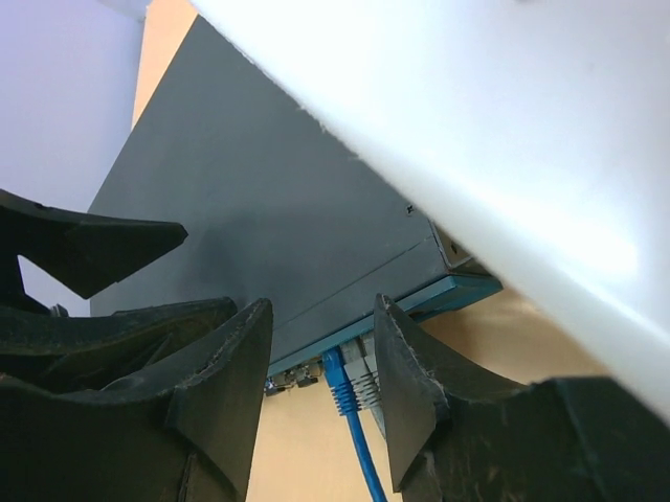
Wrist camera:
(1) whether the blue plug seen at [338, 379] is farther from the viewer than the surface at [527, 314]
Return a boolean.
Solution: true
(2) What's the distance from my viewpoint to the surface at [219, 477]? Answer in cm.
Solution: 7.9
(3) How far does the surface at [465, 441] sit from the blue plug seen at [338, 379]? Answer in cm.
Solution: 15.0
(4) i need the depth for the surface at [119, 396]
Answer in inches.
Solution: 2.5
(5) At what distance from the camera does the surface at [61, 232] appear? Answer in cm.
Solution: 22.9
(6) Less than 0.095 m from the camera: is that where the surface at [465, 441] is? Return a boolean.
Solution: true
